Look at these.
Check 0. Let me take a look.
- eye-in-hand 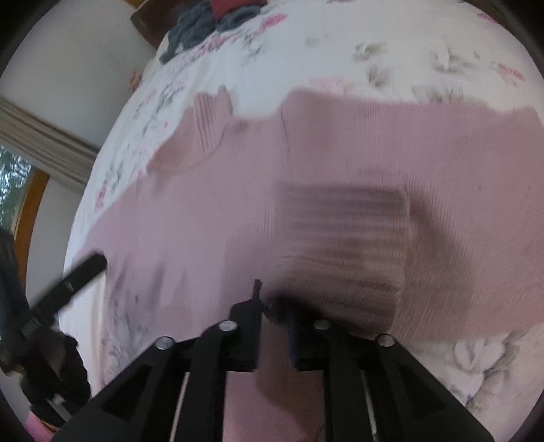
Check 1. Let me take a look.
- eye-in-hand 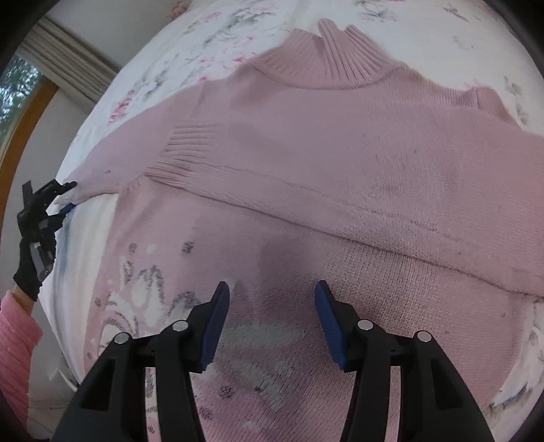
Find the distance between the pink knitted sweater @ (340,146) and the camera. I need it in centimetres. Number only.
13.6

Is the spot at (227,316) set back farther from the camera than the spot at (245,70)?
No.

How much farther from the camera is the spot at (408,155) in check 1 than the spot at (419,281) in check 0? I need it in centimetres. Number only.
2.2

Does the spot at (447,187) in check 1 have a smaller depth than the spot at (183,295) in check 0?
Yes.

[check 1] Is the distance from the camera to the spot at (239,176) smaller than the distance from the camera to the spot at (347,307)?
No.

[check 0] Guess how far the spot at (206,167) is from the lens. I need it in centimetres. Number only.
23.2

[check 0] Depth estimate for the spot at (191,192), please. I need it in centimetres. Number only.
23.2

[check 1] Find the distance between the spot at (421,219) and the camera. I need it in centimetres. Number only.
10.3

